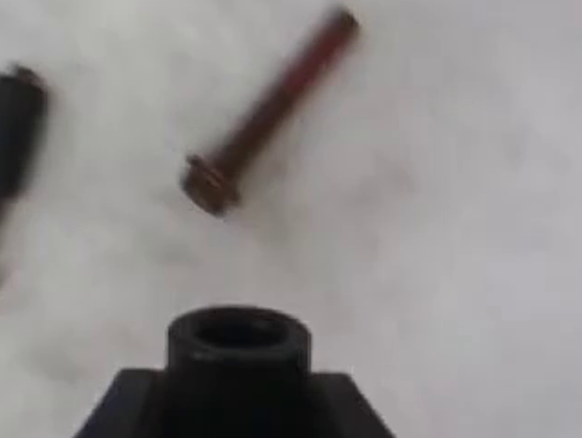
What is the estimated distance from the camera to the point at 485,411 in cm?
26.5

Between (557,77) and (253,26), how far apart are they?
92 mm

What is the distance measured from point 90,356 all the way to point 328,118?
0.328 ft

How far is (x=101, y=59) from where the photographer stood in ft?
0.89

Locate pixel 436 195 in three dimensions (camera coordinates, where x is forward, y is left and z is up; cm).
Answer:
(27.1, -4.3, 0.7)

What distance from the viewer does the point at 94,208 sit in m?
0.27

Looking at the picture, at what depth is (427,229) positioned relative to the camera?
0.27m

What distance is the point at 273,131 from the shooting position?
0.870ft

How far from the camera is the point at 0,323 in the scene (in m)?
0.26

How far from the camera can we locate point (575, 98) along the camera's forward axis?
275 mm

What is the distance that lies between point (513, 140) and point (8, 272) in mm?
155

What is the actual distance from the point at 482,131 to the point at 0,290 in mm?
151

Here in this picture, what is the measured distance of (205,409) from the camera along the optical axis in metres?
0.10

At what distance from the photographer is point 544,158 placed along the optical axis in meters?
0.27

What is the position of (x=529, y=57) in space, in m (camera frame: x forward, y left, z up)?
(0.275, -0.071, 0.048)

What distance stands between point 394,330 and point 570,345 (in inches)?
1.96

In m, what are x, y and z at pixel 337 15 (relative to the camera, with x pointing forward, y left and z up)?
(0.271, -0.014, 0.061)

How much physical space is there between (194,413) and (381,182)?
17.8cm
